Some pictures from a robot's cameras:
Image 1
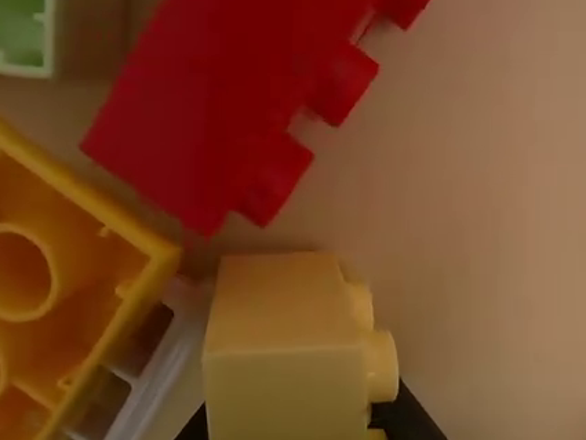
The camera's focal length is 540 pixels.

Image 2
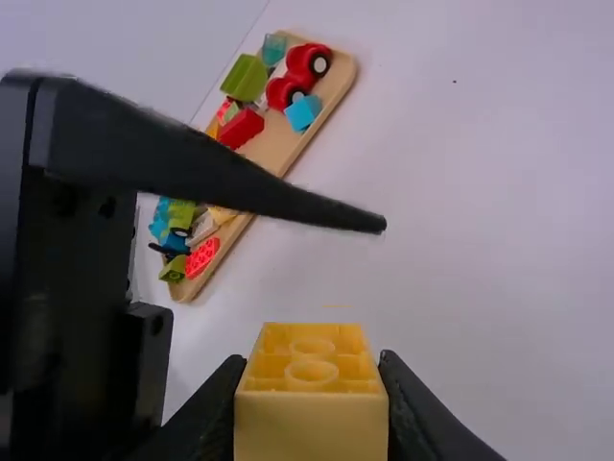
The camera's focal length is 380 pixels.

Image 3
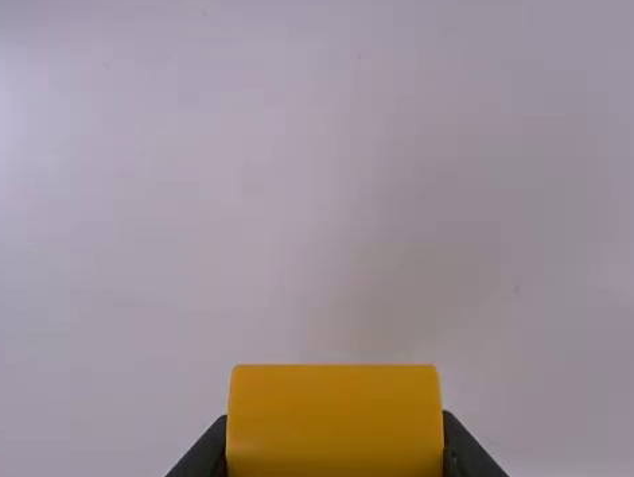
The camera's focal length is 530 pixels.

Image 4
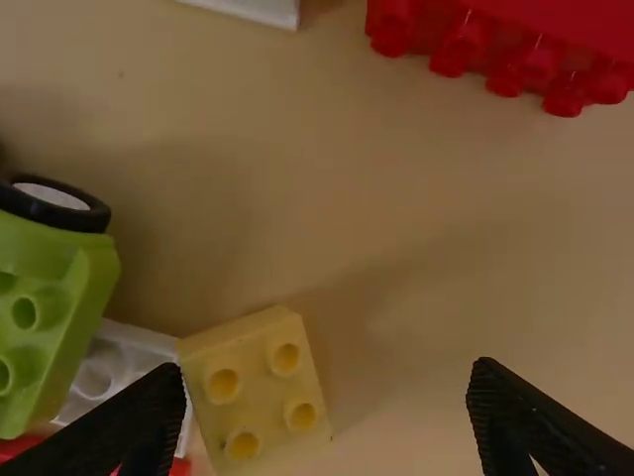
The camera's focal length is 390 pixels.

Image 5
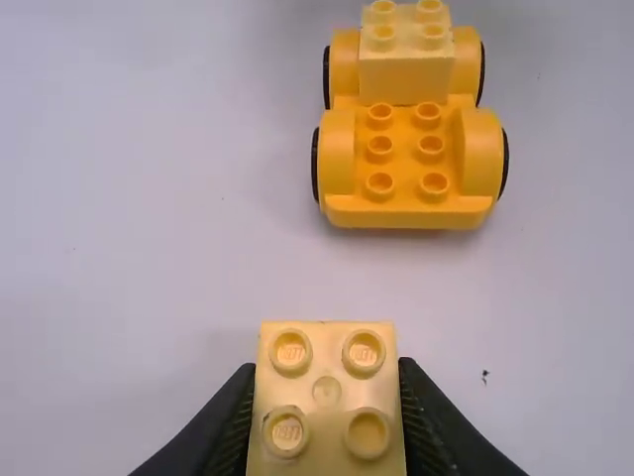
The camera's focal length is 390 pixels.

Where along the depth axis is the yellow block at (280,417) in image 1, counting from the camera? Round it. 6 centimeters
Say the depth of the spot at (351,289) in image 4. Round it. 12 centimeters
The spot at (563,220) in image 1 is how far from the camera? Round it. 9 centimeters
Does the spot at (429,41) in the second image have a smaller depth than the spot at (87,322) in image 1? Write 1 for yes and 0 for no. 0
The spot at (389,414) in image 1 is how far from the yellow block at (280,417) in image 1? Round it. 2 centimeters
